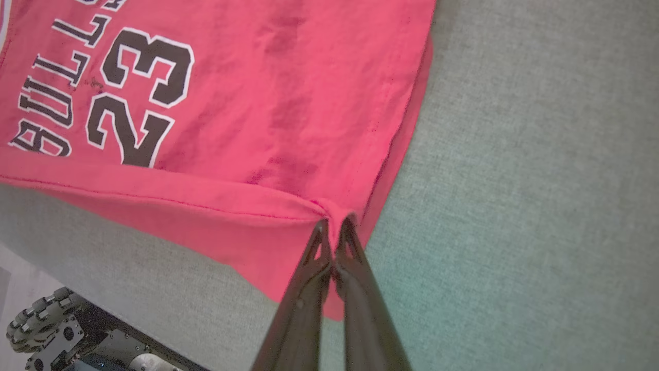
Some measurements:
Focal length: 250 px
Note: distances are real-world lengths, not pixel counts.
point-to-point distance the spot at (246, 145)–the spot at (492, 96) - 0.137 metres
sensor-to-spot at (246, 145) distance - 0.148 metres
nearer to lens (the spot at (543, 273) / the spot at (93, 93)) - The spot at (543, 273)
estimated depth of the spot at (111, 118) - 0.173 metres
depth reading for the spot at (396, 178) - 0.138 metres
